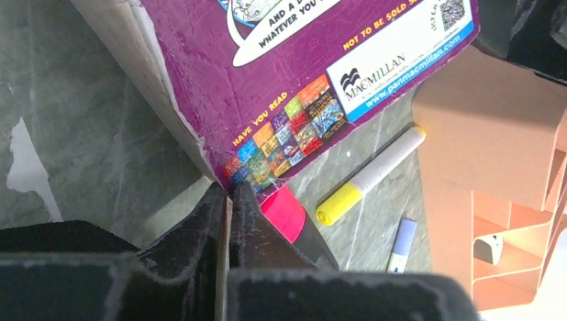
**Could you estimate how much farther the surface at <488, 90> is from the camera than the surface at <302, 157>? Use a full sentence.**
With the surface at <302, 157> set to zero depth, the surface at <488, 90> sits at 13.3 centimeters.

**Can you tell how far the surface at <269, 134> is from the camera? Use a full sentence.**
In camera coordinates, the surface at <269, 134> has a depth of 12.5 centimeters.

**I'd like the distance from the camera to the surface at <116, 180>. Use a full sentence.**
The depth of the surface at <116, 180> is 12.3 centimeters.

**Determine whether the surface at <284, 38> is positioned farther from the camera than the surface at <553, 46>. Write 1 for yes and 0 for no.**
0

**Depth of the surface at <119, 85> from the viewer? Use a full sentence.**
The surface at <119, 85> has a depth from the camera of 11.4 centimeters.

